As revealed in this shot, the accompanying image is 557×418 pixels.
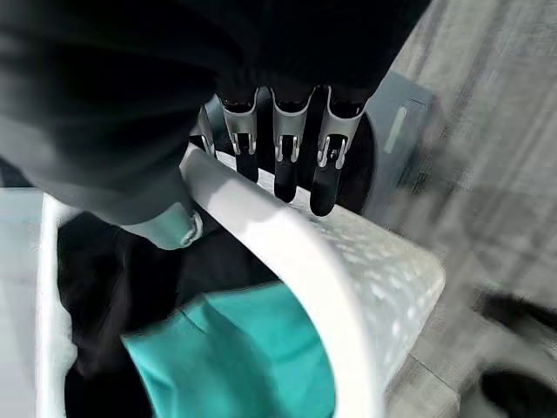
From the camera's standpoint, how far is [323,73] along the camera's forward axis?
65 mm

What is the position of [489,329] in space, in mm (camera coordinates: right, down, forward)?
(501, 239, 610)

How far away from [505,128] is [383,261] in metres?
0.616

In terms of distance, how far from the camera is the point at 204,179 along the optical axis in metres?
0.097

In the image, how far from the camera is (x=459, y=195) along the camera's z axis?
0.624 metres

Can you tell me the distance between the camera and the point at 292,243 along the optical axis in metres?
0.080

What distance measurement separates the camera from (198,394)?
0.456 ft

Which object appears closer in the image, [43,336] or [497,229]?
[43,336]

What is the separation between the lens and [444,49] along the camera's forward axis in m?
0.613

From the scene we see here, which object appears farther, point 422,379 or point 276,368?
point 422,379

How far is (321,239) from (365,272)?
0.226 feet

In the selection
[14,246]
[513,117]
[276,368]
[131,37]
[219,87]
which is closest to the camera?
[131,37]

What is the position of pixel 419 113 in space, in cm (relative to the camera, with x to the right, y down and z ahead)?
(34.3, -24.0, 60.9)

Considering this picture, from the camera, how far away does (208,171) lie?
0.097 metres

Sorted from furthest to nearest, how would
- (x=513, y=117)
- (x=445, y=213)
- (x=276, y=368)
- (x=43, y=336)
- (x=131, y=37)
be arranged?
(x=445, y=213), (x=513, y=117), (x=43, y=336), (x=276, y=368), (x=131, y=37)

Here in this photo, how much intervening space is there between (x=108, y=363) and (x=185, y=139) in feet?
0.647

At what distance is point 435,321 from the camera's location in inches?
27.39

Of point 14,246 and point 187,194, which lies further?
point 14,246

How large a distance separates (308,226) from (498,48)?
0.737 metres

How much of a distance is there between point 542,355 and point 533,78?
0.546 meters

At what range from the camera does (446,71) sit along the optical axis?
24.24 inches

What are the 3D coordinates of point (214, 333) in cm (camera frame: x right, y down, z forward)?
(-2.9, 6.4, 15.9)

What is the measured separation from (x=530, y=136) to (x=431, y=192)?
0.203 metres
